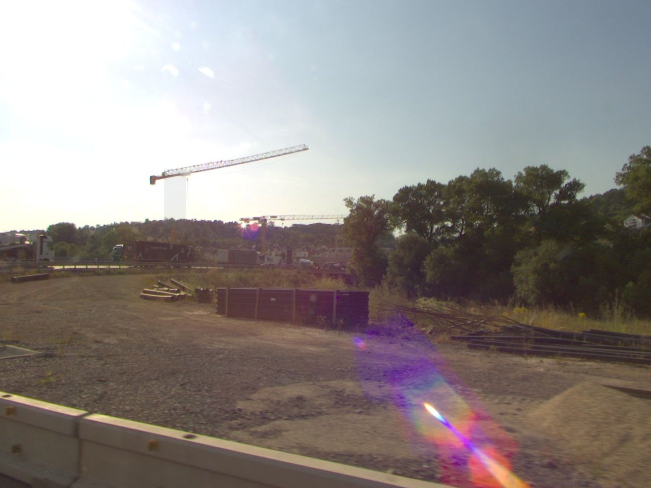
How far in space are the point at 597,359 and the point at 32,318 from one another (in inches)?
636

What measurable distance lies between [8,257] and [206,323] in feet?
162

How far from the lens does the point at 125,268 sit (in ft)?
197

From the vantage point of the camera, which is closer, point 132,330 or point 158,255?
point 132,330

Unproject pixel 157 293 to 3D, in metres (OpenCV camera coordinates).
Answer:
(-10.75, 3.05, 30.49)

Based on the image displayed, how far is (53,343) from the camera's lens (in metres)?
10.1

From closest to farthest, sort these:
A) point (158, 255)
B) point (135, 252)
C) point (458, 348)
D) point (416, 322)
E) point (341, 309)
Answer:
point (458, 348), point (341, 309), point (416, 322), point (135, 252), point (158, 255)

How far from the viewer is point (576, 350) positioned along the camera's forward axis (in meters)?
10.8

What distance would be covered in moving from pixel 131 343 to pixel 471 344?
7968 mm

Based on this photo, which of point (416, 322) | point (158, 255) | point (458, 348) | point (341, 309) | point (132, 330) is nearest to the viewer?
point (458, 348)

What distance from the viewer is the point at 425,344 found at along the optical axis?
11678 mm

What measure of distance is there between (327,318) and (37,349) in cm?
830

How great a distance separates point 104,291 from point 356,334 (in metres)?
28.6

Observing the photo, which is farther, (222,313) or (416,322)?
(222,313)

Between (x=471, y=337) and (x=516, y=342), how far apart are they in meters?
1.40

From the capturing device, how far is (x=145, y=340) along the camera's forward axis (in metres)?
11.3

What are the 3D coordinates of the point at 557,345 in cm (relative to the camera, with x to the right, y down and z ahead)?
(529, 224, 1142)

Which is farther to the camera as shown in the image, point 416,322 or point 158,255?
point 158,255

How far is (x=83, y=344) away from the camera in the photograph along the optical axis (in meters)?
10.1

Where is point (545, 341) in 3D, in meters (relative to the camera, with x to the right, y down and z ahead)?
(5.13, 2.19, 11.63)

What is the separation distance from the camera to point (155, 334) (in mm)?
12088

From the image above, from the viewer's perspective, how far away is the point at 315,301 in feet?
49.5

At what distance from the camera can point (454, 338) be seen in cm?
1213
